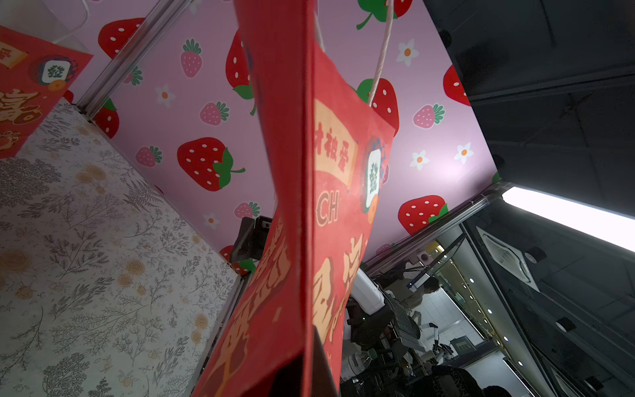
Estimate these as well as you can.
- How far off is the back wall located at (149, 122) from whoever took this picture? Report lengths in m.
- Roughly 0.698 meters from the viewpoint.
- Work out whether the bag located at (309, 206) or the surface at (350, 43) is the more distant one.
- The surface at (350, 43) lies farther out.
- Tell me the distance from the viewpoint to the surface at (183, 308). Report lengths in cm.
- Close to 54.6 centimeters.
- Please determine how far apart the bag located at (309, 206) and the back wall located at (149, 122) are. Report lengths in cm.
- That's roughly 84.2 centimeters.
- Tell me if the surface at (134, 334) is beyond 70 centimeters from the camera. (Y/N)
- N.
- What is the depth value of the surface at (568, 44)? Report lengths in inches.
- About 65.6 inches.
